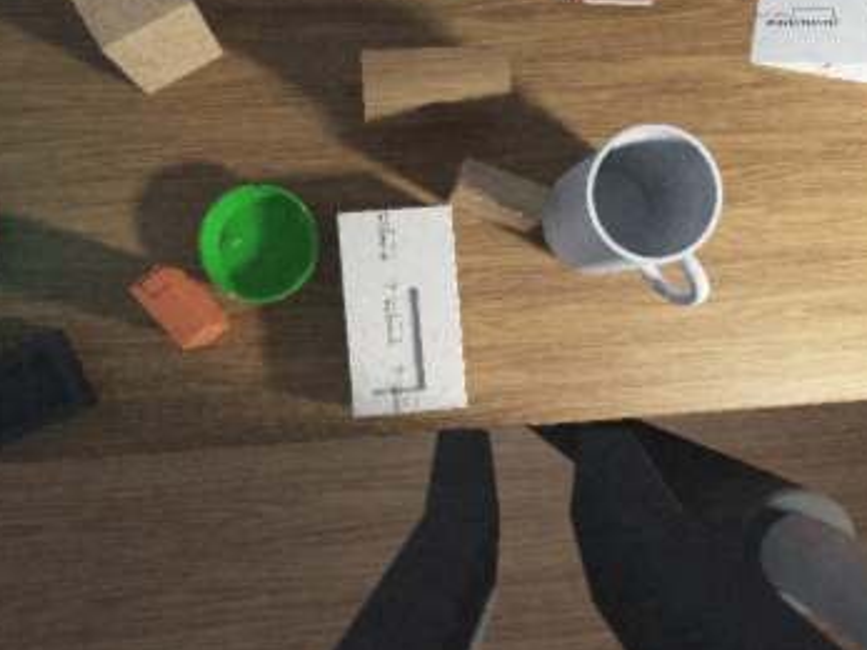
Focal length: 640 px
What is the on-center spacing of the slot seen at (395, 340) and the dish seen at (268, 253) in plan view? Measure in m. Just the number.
0.108
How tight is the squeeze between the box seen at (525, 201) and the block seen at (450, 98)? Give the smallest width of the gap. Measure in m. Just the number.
0.032
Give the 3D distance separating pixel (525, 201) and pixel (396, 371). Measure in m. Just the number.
0.136
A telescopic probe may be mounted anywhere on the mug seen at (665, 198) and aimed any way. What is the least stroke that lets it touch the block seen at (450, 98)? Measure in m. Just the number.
0.061
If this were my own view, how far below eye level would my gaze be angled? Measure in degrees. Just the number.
85
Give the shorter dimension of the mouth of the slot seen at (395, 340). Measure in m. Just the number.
0.034
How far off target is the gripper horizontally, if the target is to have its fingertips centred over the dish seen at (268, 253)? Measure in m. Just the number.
0.123
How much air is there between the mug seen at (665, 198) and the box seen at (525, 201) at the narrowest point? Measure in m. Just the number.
0.007
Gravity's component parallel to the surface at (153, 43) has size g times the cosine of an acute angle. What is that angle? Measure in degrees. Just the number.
0
